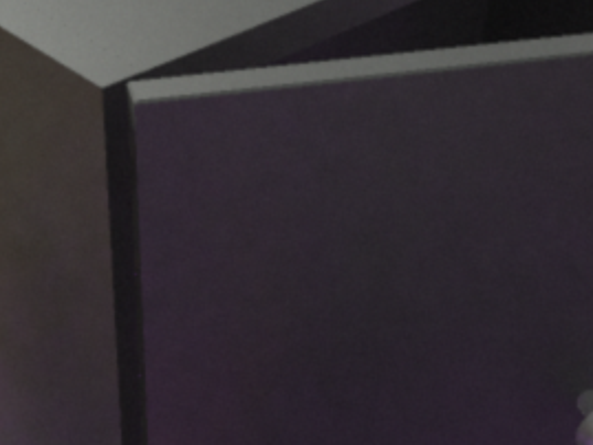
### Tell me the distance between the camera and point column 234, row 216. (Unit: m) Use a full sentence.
From the viewpoint of this photo, point column 234, row 216 is 0.509 m away.

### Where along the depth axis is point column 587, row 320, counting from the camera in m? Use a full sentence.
From the lens, point column 587, row 320 is about 0.584 m away.

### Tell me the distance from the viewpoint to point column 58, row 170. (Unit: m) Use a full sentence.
Relative to the camera, point column 58, row 170 sits at a depth of 0.521 m.

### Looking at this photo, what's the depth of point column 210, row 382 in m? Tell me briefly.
The scene depth at point column 210, row 382 is 0.548 m.

